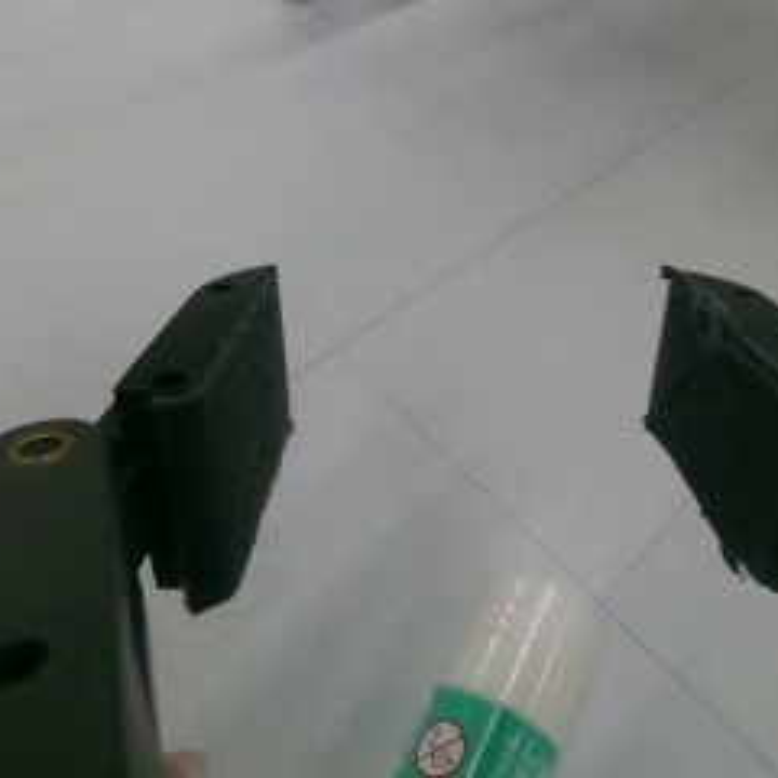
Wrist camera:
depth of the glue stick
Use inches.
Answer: about 4.7 in
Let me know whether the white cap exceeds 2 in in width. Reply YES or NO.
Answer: NO
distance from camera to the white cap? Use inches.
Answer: about 5.1 in
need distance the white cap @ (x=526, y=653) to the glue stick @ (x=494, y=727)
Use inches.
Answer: about 0.6 in
